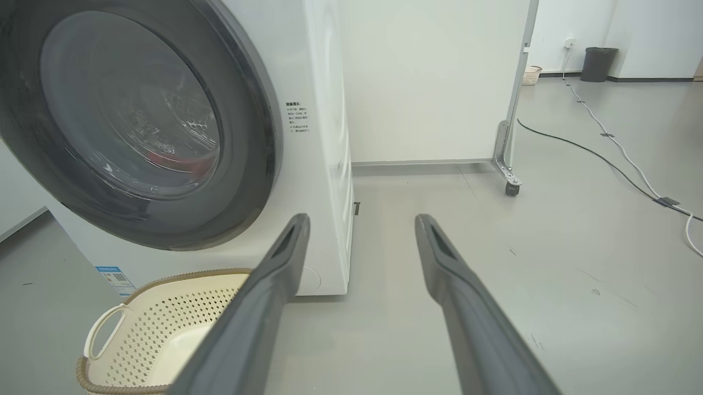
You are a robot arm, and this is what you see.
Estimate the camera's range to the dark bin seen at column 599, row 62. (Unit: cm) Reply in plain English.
That's 226.4 cm.

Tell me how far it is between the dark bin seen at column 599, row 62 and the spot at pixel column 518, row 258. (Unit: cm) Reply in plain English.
Around 269.2 cm.

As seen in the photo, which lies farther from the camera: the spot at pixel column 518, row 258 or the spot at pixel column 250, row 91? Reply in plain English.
It would be the spot at pixel column 518, row 258.

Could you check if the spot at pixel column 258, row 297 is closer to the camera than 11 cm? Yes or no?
Yes

